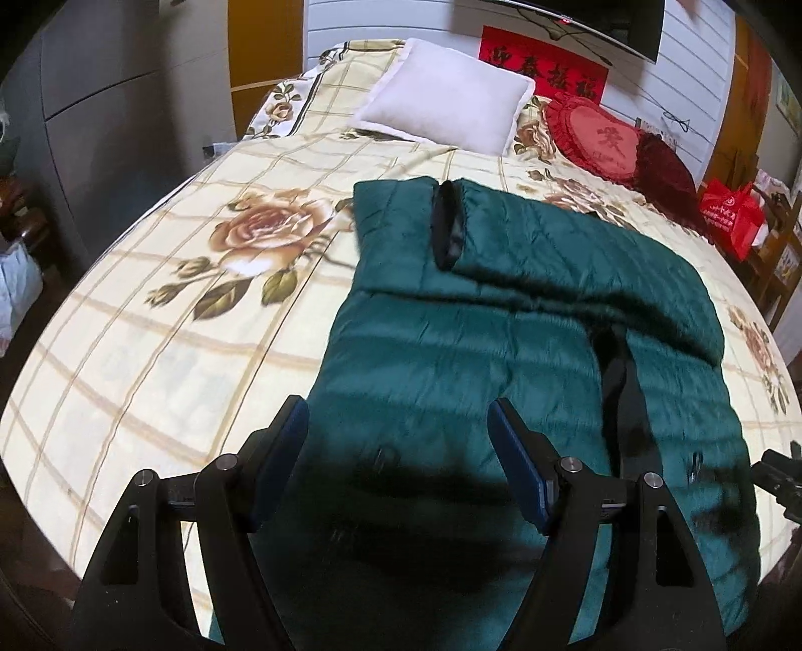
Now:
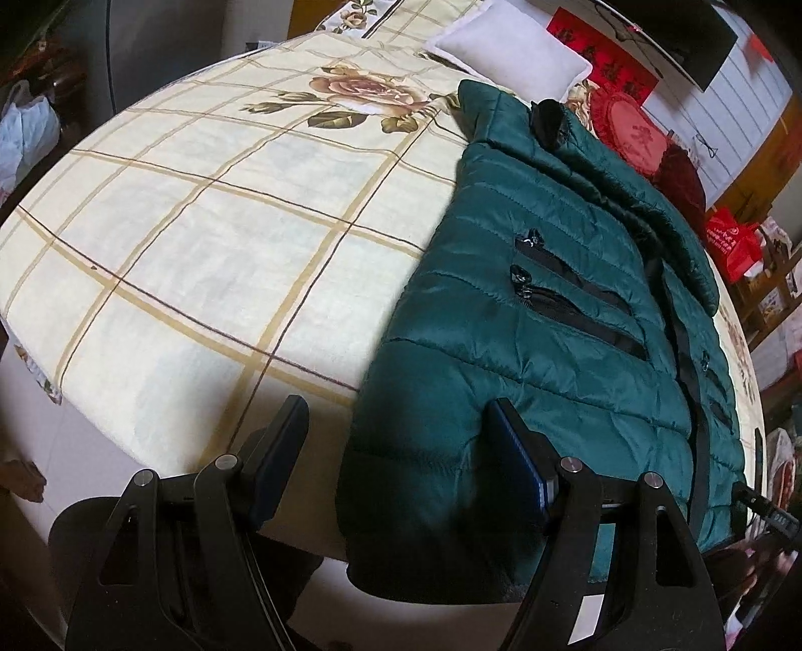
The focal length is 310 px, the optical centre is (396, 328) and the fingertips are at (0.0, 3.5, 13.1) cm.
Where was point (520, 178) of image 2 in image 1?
[393, 342]
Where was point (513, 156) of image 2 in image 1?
[397, 297]
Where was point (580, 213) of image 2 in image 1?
[489, 354]
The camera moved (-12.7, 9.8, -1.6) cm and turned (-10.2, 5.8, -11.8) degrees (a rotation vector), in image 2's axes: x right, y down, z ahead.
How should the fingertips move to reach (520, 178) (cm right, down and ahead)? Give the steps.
Same point in image 1: (393, 342)
Lens distortion: too large to triangulate
Depth by eye ≈ 22.5 cm
Right of the camera ≈ 10.5 cm
Down from the camera ≈ -12.7 cm
Offset = (right, down, depth) - fingertips = (10.5, -12.7, 22.5) - (0.0, 3.5, 13.1) = (10.5, -16.2, 9.4) cm
Between the fingers? no
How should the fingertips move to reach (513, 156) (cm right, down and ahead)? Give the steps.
Same point in image 1: (397, 297)
Lens distortion: too large to triangulate
Depth by eye ≈ 25.1 cm
Right of the camera ≈ 11.3 cm
Down from the camera ≈ -16.6 cm
Offset = (right, down, depth) - fingertips = (11.3, -16.6, 25.1) - (0.0, 3.5, 13.1) = (11.3, -20.1, 12.0) cm
Between the fingers? no
